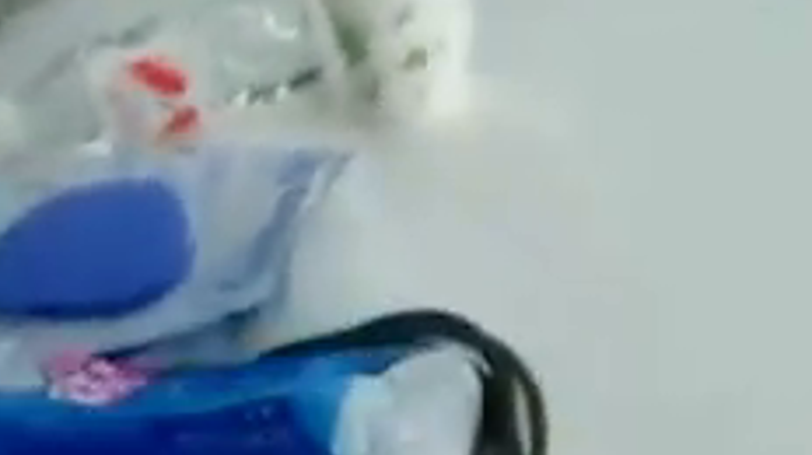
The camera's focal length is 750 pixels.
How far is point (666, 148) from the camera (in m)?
0.276
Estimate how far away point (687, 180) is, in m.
0.258
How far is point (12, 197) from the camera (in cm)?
32.1
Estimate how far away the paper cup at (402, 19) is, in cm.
30.7
